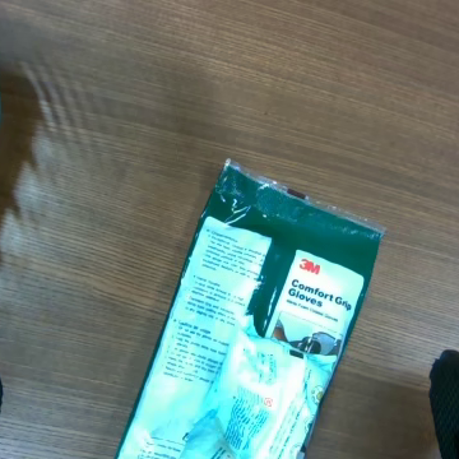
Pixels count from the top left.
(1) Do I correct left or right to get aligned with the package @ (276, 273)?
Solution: Right.
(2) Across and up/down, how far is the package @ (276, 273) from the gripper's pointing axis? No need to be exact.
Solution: 4 cm to the right and 9 cm down.
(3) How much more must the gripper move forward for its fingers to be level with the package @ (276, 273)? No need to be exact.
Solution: About 18 cm.
